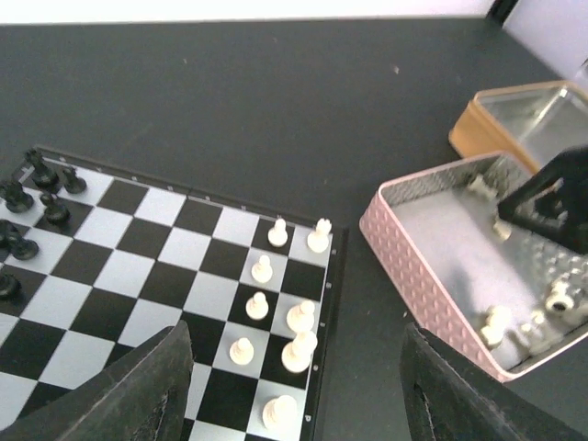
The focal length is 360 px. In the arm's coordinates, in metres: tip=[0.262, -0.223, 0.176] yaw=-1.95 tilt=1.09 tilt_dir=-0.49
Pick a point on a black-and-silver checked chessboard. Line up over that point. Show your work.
Black-and-silver checked chessboard: at (152, 253)
Where the gripper would land: (249, 424)
Error right in the picture ≈ -0.083 m
Error up in the picture ≈ 0.111 m
Picture right, in the arm's axes = (cos(yaw), sin(yaw)) = (cos(-1.95), sin(-1.95)) = (-0.370, -0.929)
Picture up, in the arm's axes = (-sin(yaw), cos(yaw)) = (0.929, -0.370)
Move = error right · picture right + error up · picture up = -0.083 · (-0.370, -0.929) + 0.111 · (0.929, -0.370) = (0.134, 0.036) m
Target = tip + move = (0.262, -0.223) + (0.134, 0.036) = (0.396, -0.187) m
Length of the move = √(0.134² + 0.036²) = 0.139 m
Lined up before moving (within 0.02 m)? 0.139 ≥ 0.02, so no
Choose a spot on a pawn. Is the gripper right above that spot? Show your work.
Pawn: at (56, 211)
Where the gripper would land: (249, 424)
Error right in the picture ≈ -0.158 m
Error up in the picture ≈ 0.135 m
Picture right, in the arm's axes = (cos(yaw), sin(yaw)) = (cos(-1.95), sin(-1.95)) = (-0.370, -0.929)
Picture up, in the arm's axes = (-sin(yaw), cos(yaw)) = (0.929, -0.370)
Move = error right · picture right + error up · picture up = -0.158 · (-0.370, -0.929) + 0.135 · (0.929, -0.370) = (0.184, 0.097) m
Target = tip + move = (0.262, -0.223) + (0.184, 0.097) = (0.446, -0.126) m
Length of the move = √(0.184² + 0.097²) = 0.208 m
Lined up (within 0.02 m)? 0.208 ≥ 0.02, so no
